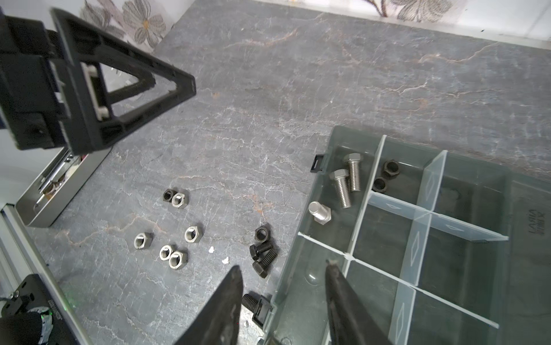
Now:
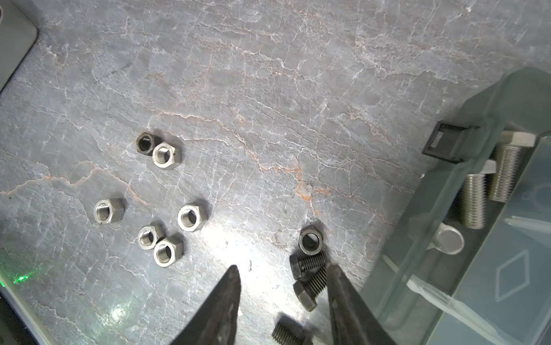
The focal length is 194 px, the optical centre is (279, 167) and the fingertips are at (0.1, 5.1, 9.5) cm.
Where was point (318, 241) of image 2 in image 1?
[266, 234]
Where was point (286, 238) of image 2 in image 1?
[249, 238]
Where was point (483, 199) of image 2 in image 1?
[347, 190]
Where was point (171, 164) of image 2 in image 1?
[182, 204]
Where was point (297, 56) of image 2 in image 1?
[250, 136]
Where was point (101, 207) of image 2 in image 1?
[138, 238]
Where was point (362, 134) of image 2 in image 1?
[287, 169]
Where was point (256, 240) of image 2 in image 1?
[232, 243]
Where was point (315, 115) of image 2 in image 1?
[261, 164]
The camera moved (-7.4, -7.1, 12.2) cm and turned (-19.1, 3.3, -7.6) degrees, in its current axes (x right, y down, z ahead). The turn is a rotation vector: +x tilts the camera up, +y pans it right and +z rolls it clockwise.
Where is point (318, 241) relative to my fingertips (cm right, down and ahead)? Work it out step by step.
In image 1: (266, 234)
Lens distortion: small
Corrected for the turn = (266, 234) rotated by (19.1, -3.3, 7.6) degrees = (251, 164)
Disparity in y = 164 - 241 = -77 px
Pixels from centre = 164 - 167 = -3 px
Depth = (focal length * move down - pixels from centre * move ahead) / disparity = (194 * (-7.1) - (-3) * 12.2) / (-77) = (-1377.4 - (-36.6)) / (-77) = -1340.8 / (-77) = 17.4 cm
Right of the camera ≈ 3.5 cm
Down from the camera ≈ 6.2 cm
Offset = (right, down, depth) - fingertips = (3.5, 6.2, 17.4) - (0.1, 5.1, 9.5) = (3.4, 1.1, 7.9) cm
Would the fingertips close on that exact spot? no
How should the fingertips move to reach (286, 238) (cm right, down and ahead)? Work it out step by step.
In image 1: (249, 238)
Lens distortion: small
Corrected for the turn = (249, 238) rotated by (19.1, -3.3, 7.6) degrees = (235, 166)
Disparity in y = 166 - 238 = -72 px
Pixels from centre = 166 - 167 = -1 px
Depth = (focal length * move down - pixels from centre * move ahead) / disparity = (194 * (-7.1) - (-1) * 12.2) / (-72) = (-1377.4 - (-12.2)) / (-72) = -1365.2 / (-72) = 19.0 cm
Right of the camera ≈ 0.7 cm
Down from the camera ≈ 6.5 cm
Offset = (right, down, depth) - fingertips = (0.7, 6.5, 19.0) - (0.1, 5.1, 9.5) = (0.6, 1.4, 9.5) cm
Would the fingertips close on that exact spot? no
